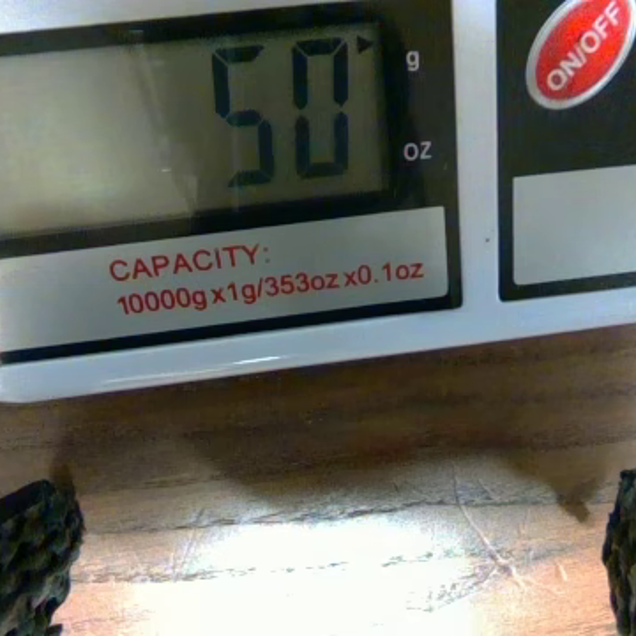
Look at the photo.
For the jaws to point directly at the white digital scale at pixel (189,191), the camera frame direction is up.
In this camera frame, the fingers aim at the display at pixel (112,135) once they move up.
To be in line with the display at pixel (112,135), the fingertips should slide 2.7 centimeters left.
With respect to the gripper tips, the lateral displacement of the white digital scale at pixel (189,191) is 1.8 centimeters left.
